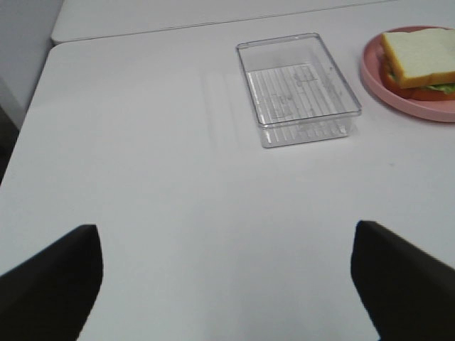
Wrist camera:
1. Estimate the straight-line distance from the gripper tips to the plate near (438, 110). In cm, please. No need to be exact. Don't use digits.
Forty-five centimetres
